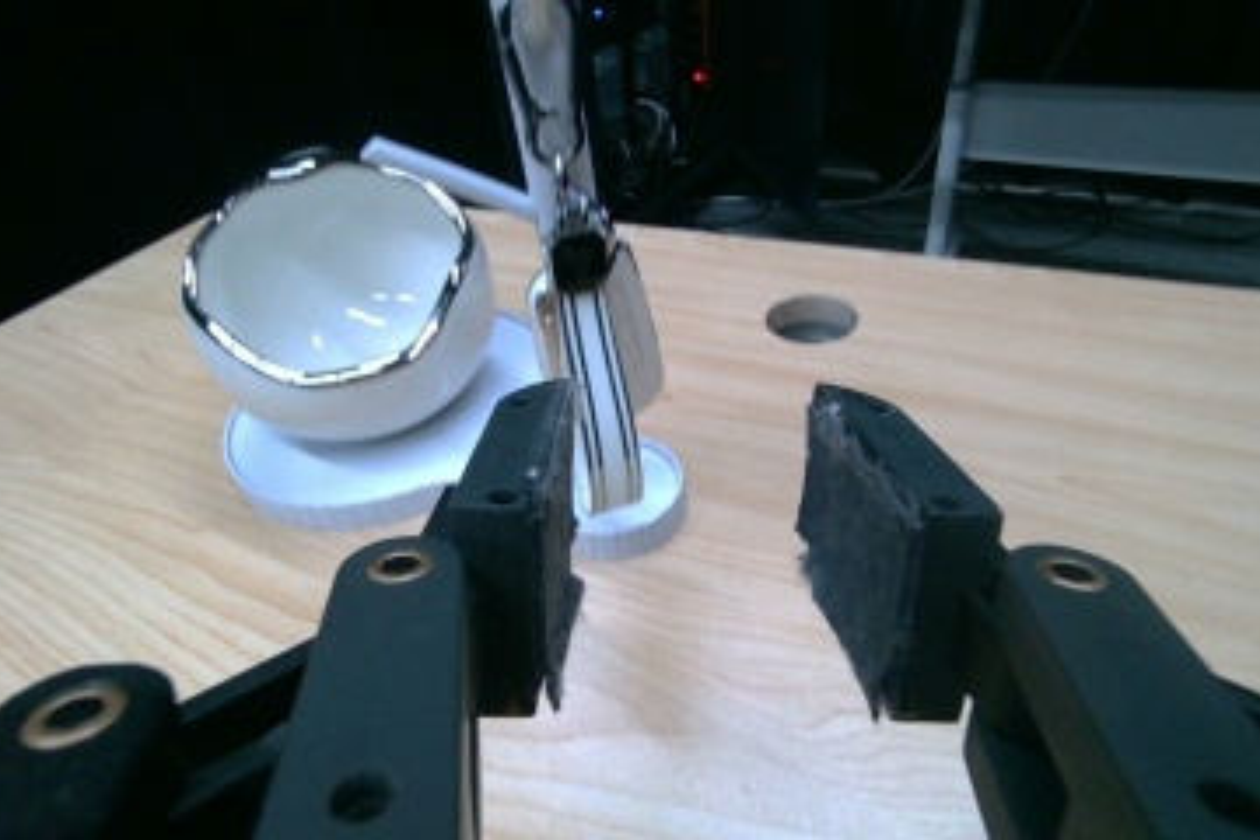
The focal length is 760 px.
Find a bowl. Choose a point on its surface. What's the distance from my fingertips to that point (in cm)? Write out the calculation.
Where the fingertips would meet: at (688, 464), depth: about 11.2 cm
Bowl: at (337, 299), depth: about 38.7 cm
Forward = object depth - fingertip depth = 38.7 - 11.2 = 27.5 cm
Right of the fingertips: about -15.7 cm
Down from the fingertips: about -6.8 cm
Total distance = sqrt(forward^2 + right^2 + down^2) = sqrt(27.5^2 + (-15.7)^2 + (-6.8)^2) = 32.4 cm
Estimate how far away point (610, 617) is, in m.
0.280
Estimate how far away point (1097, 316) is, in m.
0.385
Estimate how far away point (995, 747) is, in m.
0.070
